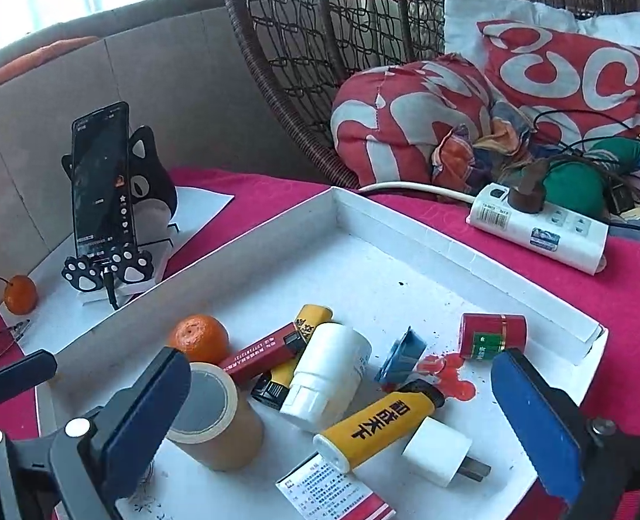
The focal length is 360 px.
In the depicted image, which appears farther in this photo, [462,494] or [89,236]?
[89,236]

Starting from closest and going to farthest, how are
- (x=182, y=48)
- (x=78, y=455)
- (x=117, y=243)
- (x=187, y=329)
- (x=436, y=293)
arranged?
(x=78, y=455)
(x=187, y=329)
(x=436, y=293)
(x=117, y=243)
(x=182, y=48)

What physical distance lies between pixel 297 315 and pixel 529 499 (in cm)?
19.3

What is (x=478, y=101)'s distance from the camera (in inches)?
18.91

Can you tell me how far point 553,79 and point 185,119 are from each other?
2.201ft

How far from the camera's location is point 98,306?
1.013 feet

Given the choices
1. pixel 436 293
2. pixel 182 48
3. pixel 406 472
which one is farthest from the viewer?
pixel 182 48

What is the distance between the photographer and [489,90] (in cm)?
55.9

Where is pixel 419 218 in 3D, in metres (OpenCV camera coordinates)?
(0.095, -0.039, 0.334)

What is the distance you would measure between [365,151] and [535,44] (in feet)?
1.59

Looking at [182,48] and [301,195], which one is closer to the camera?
[301,195]

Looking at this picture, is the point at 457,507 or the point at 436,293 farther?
the point at 436,293

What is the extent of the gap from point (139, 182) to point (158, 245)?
6.8 centimetres

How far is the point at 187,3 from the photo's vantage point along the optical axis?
0.48 m

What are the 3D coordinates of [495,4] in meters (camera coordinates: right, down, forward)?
(0.380, -0.562, 0.578)

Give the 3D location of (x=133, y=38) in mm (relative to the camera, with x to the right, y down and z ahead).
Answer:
(-285, -324, 413)

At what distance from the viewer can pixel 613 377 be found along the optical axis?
0.566 ft

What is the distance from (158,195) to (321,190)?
18.0cm

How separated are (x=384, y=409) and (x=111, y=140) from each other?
0.33 metres

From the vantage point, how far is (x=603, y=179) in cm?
34.9

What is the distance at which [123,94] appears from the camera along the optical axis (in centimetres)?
43.3

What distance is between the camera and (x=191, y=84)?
0.53 metres

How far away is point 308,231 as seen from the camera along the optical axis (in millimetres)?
318
